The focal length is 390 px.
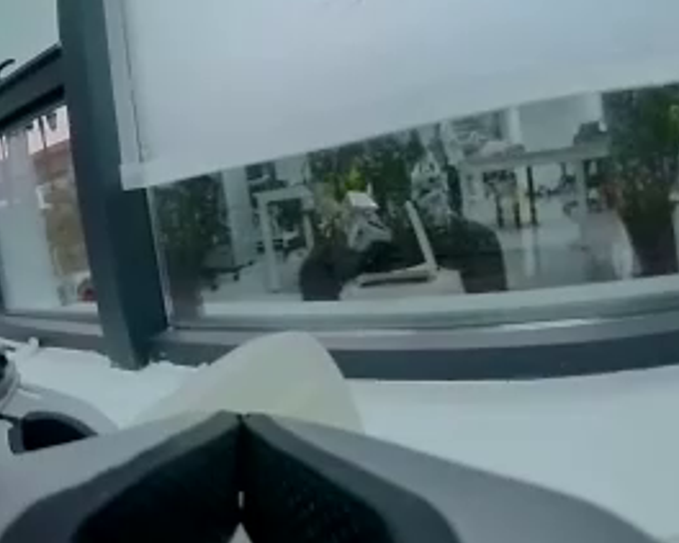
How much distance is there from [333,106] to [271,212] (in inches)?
8.88

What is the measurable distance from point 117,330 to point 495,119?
0.77 m

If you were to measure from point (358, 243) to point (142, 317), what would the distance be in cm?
44.3

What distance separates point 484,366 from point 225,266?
49.8cm

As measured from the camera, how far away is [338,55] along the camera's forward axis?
1.857 ft

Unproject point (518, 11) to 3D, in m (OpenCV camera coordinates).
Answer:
(0.281, -0.367, 0.493)

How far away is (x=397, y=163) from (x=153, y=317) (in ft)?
1.82

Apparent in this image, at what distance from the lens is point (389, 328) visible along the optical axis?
65.6 cm

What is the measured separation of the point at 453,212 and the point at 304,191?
0.840 ft

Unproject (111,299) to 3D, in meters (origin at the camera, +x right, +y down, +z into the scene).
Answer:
(-0.426, 0.063, 0.655)

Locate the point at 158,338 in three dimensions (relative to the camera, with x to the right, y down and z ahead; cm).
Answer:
(-35.1, 14.0, 71.0)

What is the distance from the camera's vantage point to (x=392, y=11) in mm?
531

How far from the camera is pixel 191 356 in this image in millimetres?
681

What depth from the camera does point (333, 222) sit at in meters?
0.69

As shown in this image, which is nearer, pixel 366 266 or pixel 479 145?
pixel 479 145

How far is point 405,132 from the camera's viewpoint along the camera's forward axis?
2.012ft

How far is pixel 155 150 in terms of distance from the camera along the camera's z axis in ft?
2.25

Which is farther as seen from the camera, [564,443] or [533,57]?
[533,57]

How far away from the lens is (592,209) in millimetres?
585

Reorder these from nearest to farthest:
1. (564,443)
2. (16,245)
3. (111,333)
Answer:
(564,443) < (111,333) < (16,245)

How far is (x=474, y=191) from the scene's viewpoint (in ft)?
2.04

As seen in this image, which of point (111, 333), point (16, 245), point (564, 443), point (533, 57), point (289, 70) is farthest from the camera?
point (16, 245)
